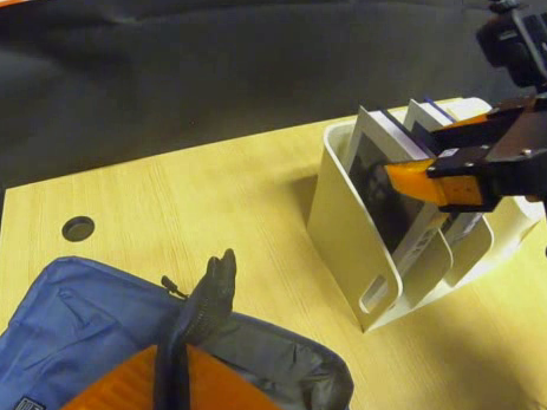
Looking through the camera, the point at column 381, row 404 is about 43.8 centimeters away.
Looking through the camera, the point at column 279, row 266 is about 57.1 centimeters away.
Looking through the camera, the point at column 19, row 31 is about 33.3 centimeters away.
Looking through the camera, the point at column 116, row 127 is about 56.7 centimeters away.
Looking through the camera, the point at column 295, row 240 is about 60.5 centimeters away.
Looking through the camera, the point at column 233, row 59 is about 54.1 centimeters away.
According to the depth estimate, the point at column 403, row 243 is 43.2 centimeters from the camera.
